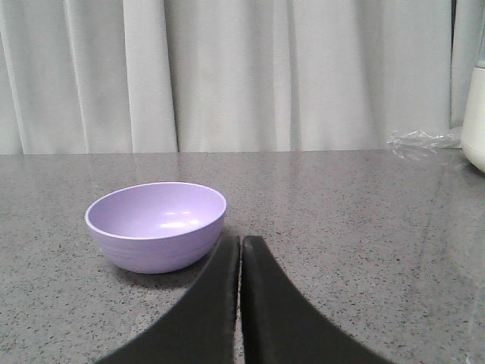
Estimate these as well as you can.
the bowl z distance from camera (cm): 42
gripper lateral delta to the bowl (cm; use signs: + is right): -9
